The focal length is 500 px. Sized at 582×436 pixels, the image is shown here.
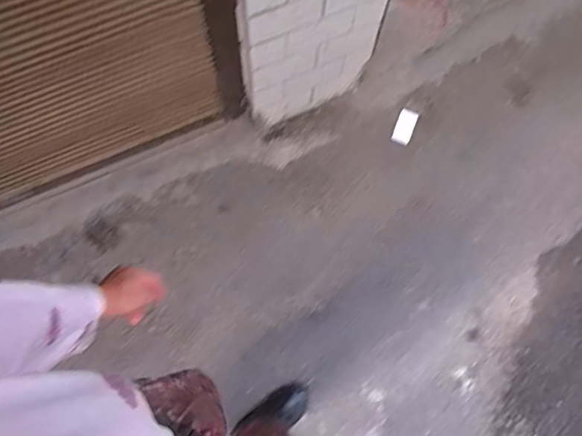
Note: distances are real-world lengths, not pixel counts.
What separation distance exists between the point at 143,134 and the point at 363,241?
76.9cm

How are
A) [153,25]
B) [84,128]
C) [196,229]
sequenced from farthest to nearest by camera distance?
1. [196,229]
2. [84,128]
3. [153,25]

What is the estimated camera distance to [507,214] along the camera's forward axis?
1.657 m

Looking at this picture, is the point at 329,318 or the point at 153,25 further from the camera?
the point at 329,318

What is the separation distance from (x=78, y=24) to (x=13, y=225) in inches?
29.70

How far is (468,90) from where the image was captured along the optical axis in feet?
5.785

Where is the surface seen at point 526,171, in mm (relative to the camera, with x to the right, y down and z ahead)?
(806, -160, 1711)

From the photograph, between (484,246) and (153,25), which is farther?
(484,246)

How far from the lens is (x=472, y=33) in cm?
182.5

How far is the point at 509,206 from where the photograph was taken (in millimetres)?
1666

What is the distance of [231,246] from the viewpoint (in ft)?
5.198

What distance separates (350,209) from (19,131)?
3.213 feet

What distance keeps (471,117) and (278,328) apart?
979 mm

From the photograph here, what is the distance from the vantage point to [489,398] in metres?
1.512

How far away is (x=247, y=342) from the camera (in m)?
1.507

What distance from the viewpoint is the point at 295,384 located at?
1.491 m

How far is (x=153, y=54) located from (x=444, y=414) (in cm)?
130.1

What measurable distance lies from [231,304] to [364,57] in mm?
877

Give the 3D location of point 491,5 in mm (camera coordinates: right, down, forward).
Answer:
(749, -792, 1862)

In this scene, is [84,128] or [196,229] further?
[196,229]

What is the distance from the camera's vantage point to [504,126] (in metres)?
1.748

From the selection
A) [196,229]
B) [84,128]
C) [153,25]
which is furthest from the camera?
[196,229]

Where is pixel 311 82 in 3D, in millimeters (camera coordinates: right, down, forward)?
(63, -427, 1573)
